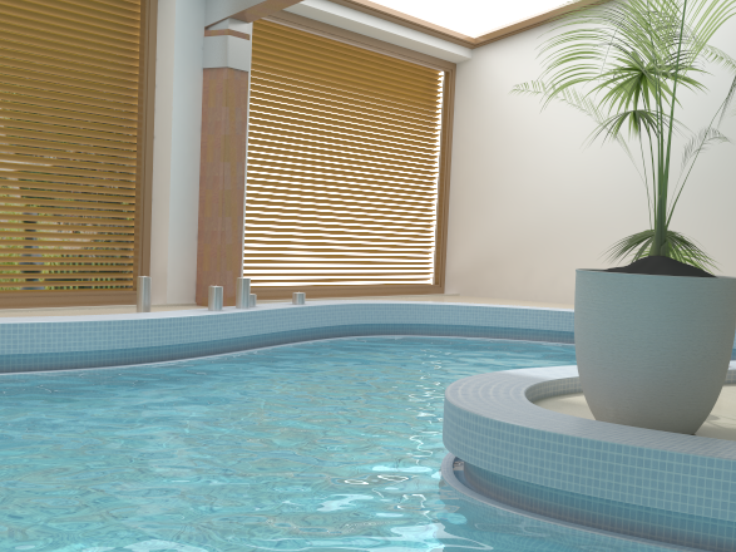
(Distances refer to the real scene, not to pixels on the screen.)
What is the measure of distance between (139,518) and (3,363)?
12.4 ft

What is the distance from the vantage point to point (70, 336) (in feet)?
24.3

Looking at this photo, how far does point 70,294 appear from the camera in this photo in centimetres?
957

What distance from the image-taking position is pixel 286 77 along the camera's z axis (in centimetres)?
1225

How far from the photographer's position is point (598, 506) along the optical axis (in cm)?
393

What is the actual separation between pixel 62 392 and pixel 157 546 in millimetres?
3258

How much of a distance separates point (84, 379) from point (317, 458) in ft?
8.76

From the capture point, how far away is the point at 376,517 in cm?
393

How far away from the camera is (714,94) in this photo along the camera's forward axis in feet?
41.7

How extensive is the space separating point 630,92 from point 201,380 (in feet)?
10.8

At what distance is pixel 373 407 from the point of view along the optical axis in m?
6.47

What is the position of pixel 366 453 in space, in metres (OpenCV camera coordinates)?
(-0.01, 0.82, 5.09)

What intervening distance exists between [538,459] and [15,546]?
180cm

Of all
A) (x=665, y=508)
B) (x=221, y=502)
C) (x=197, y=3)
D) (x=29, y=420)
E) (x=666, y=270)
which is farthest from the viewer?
(x=197, y=3)

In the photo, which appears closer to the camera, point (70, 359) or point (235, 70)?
point (70, 359)

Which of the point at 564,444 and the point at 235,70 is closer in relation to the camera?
the point at 564,444

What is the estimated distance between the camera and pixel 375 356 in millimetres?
9147

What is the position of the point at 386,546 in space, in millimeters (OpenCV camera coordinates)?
(61, 877, 3571)

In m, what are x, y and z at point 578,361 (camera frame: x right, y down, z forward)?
(0.86, 0.35, 4.53)

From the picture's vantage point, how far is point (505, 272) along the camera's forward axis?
14.2 meters

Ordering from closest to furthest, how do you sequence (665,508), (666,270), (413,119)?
(665,508) → (666,270) → (413,119)

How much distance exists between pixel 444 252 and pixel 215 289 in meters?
6.26
